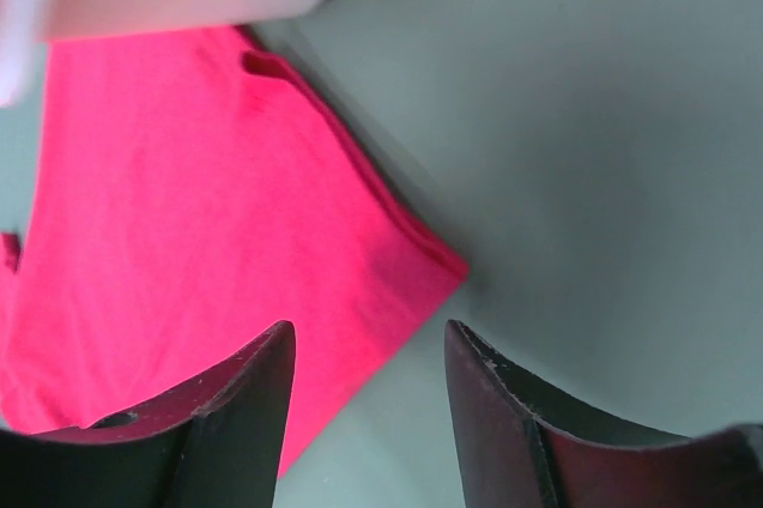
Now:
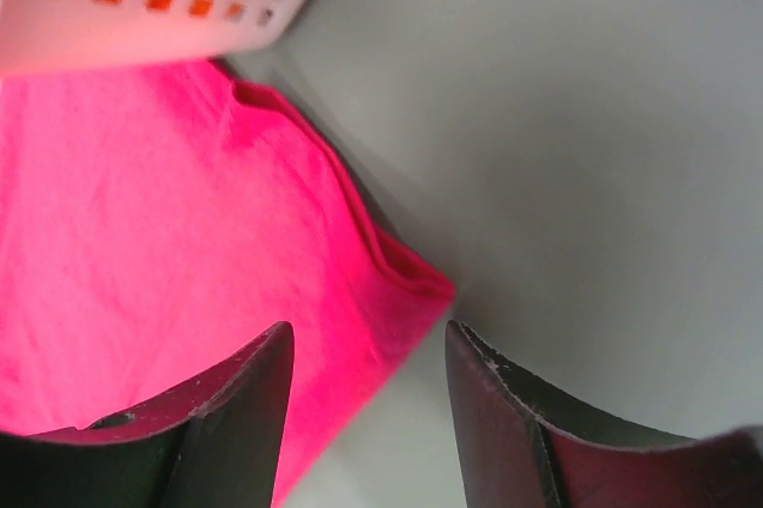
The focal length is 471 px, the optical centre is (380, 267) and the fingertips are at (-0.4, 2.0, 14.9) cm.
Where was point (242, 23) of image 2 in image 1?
out of view
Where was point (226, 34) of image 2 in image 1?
[267, 0]
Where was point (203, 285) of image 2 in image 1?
[220, 248]
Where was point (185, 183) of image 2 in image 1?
[215, 153]
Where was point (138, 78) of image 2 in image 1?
[175, 46]
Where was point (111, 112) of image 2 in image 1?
[149, 80]
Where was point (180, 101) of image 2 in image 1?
[214, 70]
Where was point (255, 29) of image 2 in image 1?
out of view
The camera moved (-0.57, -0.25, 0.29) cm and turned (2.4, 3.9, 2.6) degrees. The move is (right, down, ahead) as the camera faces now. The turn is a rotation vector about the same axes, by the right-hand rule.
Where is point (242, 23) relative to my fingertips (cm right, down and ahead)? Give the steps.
Same point in image 1: out of view, so can't triangulate
Estimated depth ≈ 14.4 cm
Right of the camera ≈ -4.3 cm
Down from the camera ≈ -7.6 cm
Offset = (right, down, depth) − fingertips = (-4.3, -7.6, 14.4) − (-0.4, 2.0, 14.9) = (-3.9, -9.6, -0.5) cm
Between the fingers? no
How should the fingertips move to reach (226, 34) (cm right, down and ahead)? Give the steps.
Same point in image 1: (267, 0)
Lens distortion: too large to triangulate
Estimated depth ≈ 14.3 cm
Right of the camera = (x − centre x) × depth ÷ focal length = (226 − 380) × 14.3 ÷ 471 = -4.7 cm
Down from the camera = (y − centre y) × depth ÷ focal length = (34 − 267) × 14.3 ÷ 471 = -7.1 cm
Offset = (right, down, depth) − fingertips = (-4.7, -7.1, 14.3) − (-0.4, 2.0, 14.9) = (-4.3, -9.1, -0.6) cm
Between the fingers? no
